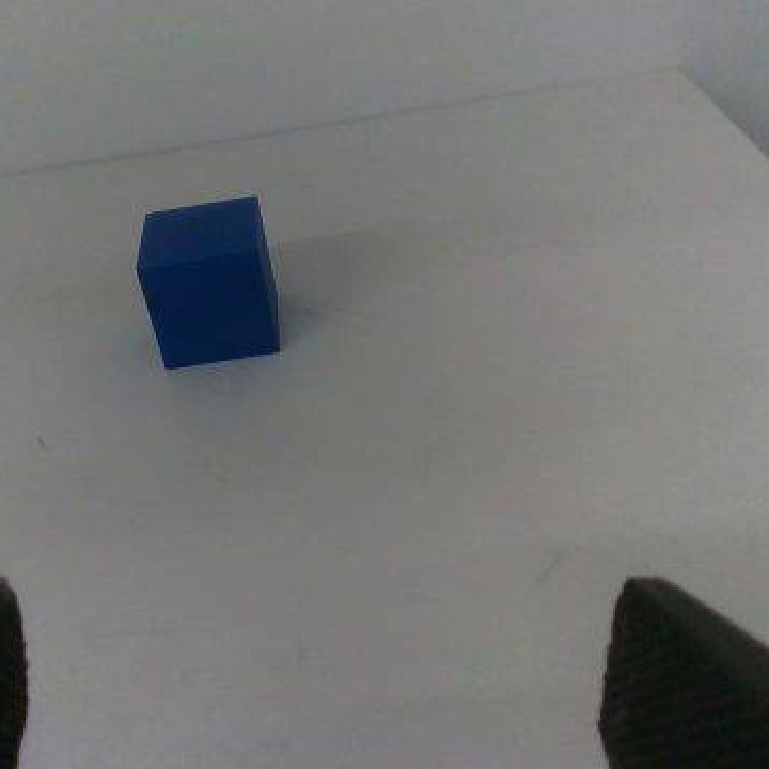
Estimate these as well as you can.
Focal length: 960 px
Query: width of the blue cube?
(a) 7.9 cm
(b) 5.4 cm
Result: b
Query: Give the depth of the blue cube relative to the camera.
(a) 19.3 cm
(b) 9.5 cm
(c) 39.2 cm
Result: c
